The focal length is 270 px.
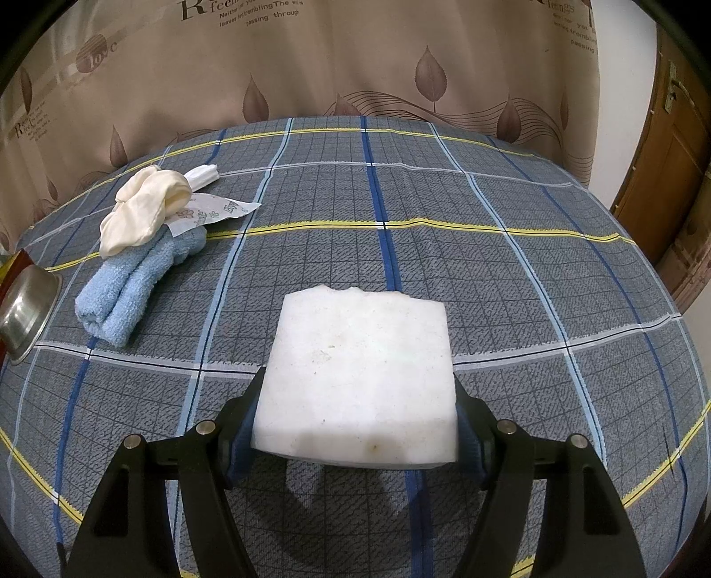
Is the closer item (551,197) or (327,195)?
(327,195)

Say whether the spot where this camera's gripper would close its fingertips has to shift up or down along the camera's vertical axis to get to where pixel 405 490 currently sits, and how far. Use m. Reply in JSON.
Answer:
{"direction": "down", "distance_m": 0.038}

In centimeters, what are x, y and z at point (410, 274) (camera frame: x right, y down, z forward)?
(3.4, -1.7, 16.3)

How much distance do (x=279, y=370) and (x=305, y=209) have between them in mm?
150

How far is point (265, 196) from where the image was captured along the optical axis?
224 millimetres

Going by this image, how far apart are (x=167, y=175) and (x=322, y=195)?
0.424ft

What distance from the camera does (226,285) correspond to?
159 millimetres

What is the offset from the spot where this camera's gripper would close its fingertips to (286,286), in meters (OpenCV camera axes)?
(-0.041, -0.046, 0.028)

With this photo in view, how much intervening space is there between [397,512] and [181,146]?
1.628ft

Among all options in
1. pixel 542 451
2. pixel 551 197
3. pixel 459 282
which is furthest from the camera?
pixel 551 197

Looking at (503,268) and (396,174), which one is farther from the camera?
(396,174)

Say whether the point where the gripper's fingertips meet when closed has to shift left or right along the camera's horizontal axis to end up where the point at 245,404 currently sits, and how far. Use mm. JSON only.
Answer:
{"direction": "left", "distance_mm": 39}

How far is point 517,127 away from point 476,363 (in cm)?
47.1

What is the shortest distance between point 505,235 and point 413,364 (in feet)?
0.517

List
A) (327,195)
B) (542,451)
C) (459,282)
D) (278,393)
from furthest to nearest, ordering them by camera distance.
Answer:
(327,195), (459,282), (278,393), (542,451)

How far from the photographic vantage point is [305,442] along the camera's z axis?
80 mm

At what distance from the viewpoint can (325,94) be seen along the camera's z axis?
1.047 feet

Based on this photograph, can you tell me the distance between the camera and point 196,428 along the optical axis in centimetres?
6.9

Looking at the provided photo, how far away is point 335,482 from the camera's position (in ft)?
0.300

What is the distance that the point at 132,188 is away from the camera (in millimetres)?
129

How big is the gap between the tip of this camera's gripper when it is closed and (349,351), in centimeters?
3.4

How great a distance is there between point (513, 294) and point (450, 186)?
137 millimetres

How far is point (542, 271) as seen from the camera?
0.167 meters

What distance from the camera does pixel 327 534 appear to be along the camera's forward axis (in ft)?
0.251

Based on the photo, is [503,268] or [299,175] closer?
[503,268]

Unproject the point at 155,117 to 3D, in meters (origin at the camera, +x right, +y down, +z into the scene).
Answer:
(-0.329, -0.305, 0.284)

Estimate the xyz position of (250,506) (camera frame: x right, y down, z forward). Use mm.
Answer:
(-42, 83, 82)
